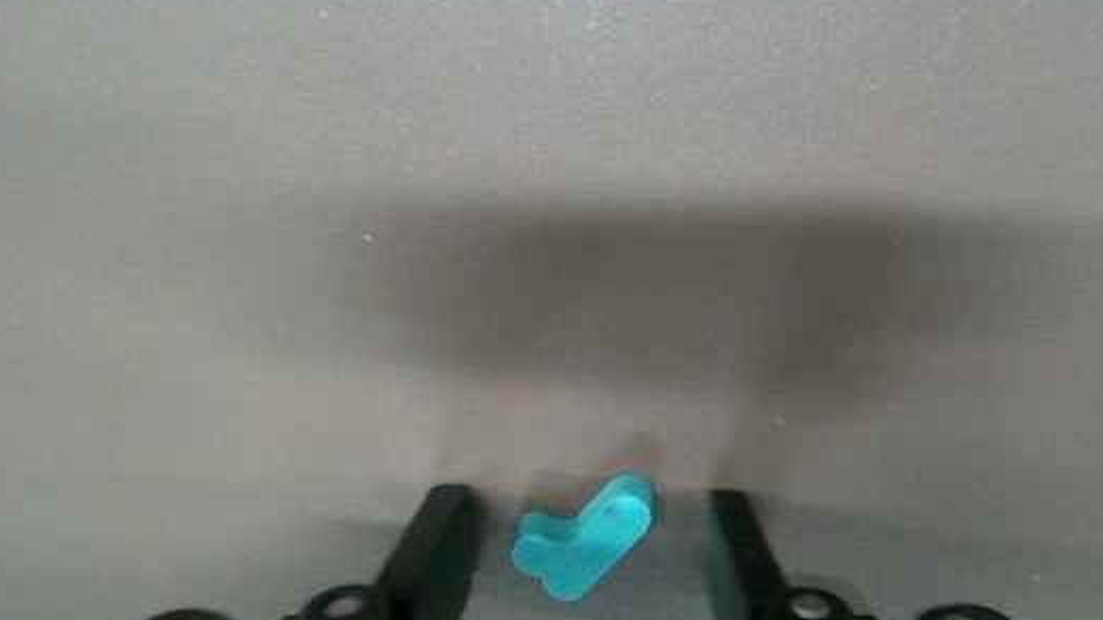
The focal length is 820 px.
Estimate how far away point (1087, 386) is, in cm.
14.7
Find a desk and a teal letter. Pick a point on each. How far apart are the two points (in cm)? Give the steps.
Desk: at (636, 24), depth ≈ 13.8 cm
Teal letter: at (583, 536), depth ≈ 14.9 cm
Gap in the image plane ≈ 9.1 cm
Depth gap = 14.9 - 13.8 = 1.1 cm
Total distance = sqrt(gap in the image plane^2 + depth gap^2) = sqrt(9.1^2 + 1.1^2) = 9.2 cm
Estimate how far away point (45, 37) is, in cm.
14.1
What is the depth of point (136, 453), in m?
0.15
